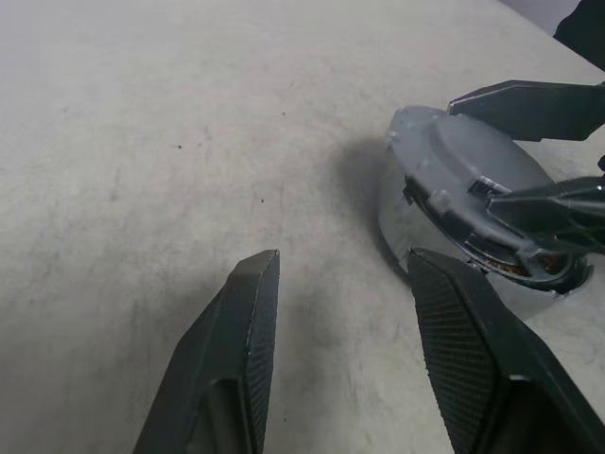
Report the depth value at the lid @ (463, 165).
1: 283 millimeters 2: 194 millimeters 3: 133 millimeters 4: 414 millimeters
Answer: 3
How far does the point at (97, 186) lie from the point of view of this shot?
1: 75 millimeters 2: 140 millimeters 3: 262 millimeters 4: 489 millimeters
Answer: 2
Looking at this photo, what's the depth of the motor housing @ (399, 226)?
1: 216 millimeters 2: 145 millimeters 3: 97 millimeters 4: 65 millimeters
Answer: 2
